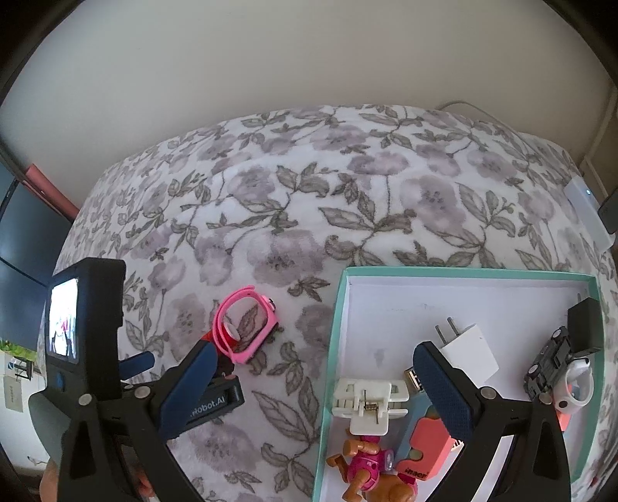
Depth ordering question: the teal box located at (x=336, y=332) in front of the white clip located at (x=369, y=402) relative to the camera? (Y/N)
N

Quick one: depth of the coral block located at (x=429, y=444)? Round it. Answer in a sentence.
The coral block located at (x=429, y=444) sits 11 cm from the camera.

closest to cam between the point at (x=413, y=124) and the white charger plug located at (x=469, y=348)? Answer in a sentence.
Weighing the point at (x=413, y=124) against the white charger plug located at (x=469, y=348) for camera distance, the nearer is the white charger plug located at (x=469, y=348).

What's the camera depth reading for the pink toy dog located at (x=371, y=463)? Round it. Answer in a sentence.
In camera coordinates, the pink toy dog located at (x=371, y=463) has a depth of 12 cm.

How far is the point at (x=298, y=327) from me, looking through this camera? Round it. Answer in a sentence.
The point at (x=298, y=327) appears at a camera distance of 20 cm.

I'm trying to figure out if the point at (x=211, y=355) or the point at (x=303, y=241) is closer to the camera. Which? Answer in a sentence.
Of the point at (x=211, y=355) and the point at (x=303, y=241), the shallower in depth is the point at (x=211, y=355).

